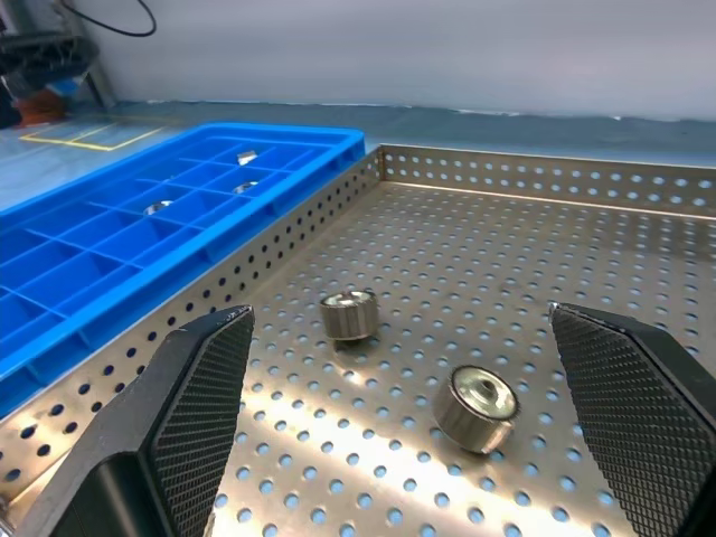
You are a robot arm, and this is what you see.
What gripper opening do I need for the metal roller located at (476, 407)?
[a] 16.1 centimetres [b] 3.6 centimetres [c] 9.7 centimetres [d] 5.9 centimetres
[b] 3.6 centimetres
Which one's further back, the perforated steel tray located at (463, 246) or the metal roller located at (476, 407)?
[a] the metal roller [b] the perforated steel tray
[b] the perforated steel tray
